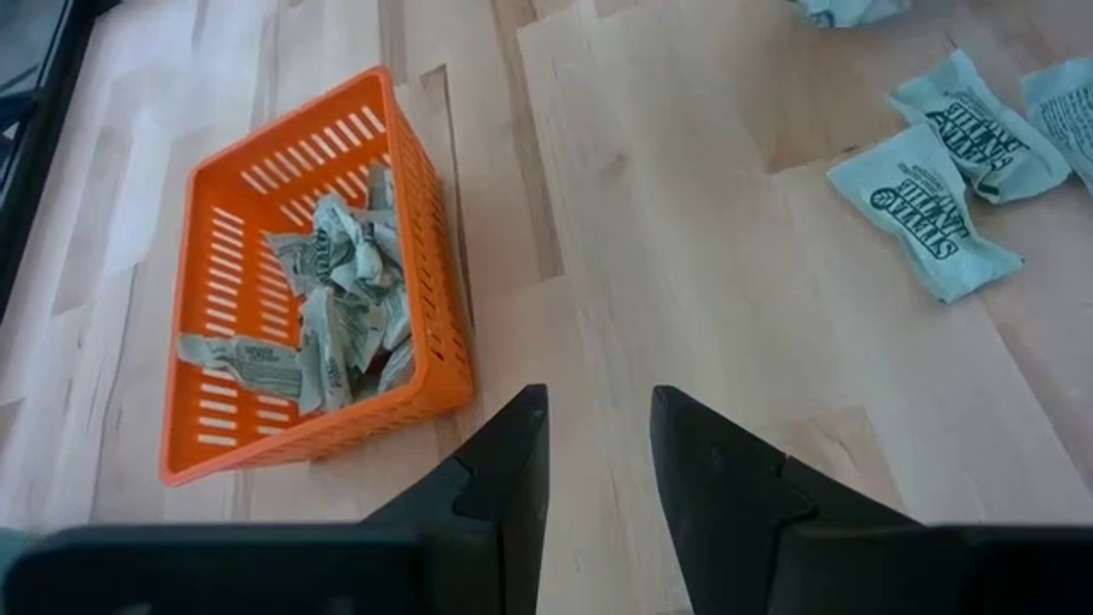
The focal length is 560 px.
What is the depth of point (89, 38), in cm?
50.1
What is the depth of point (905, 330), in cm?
17.6
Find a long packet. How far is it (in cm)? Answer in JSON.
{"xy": [900, 181], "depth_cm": 18.8}
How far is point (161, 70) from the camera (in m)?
0.430
